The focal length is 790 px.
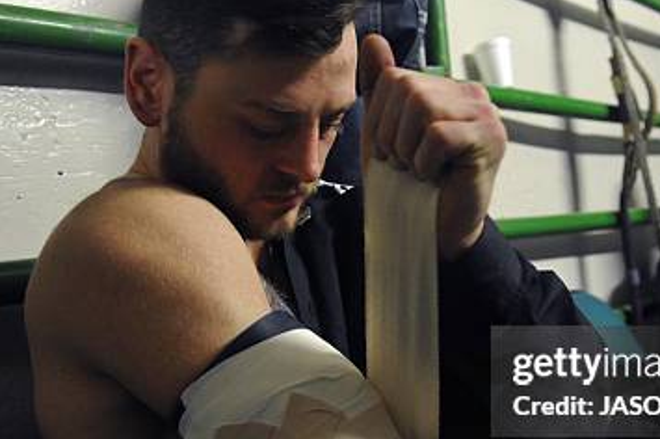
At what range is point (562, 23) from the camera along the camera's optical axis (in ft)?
6.33

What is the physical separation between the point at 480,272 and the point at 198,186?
0.30 metres

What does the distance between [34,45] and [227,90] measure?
0.29 metres

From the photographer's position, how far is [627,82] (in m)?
1.80

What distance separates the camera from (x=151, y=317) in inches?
23.3

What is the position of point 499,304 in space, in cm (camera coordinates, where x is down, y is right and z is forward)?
(9, 18, 83)

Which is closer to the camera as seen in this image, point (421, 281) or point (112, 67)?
point (421, 281)

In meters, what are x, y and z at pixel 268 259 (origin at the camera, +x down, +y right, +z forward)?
(0.04, -0.06, 0.85)

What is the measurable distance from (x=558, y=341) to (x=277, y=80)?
1.45 ft

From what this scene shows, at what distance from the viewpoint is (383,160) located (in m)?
0.66

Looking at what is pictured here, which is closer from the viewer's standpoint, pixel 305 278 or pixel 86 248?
pixel 86 248

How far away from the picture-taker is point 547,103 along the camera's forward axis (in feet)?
5.34

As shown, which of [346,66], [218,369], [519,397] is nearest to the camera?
[218,369]

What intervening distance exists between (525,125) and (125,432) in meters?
1.30

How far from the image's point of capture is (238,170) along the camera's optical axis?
72 cm

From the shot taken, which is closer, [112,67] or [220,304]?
[220,304]

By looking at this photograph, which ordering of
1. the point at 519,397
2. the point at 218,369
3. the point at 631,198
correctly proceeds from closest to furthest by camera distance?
the point at 218,369 < the point at 519,397 < the point at 631,198

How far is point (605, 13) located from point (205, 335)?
155 cm

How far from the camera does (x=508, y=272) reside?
0.84m

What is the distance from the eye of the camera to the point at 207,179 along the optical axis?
0.73 metres

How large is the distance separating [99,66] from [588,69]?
4.62 feet

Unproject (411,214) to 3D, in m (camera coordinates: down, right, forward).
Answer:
(0.00, 0.07, 0.63)

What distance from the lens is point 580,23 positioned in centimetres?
200
